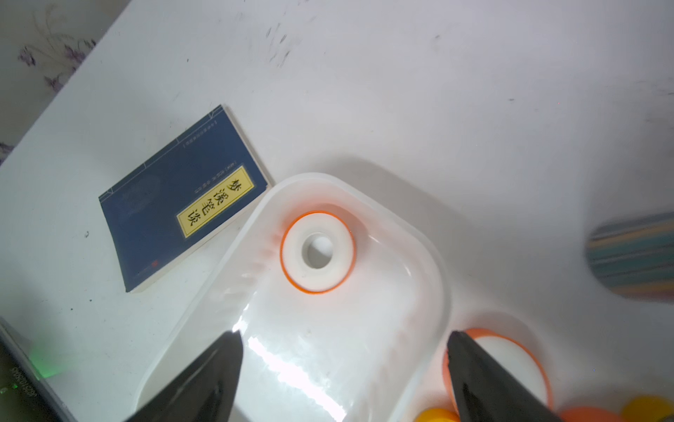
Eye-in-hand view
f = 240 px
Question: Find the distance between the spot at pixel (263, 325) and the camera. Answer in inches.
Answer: 9.2

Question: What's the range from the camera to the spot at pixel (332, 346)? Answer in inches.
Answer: 8.7

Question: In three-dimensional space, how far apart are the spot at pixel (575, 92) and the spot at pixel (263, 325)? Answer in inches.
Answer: 15.3

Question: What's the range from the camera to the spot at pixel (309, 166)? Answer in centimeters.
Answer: 26.8

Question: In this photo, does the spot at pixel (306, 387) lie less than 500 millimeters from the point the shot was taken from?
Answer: Yes.

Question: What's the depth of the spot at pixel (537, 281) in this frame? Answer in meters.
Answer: 0.213

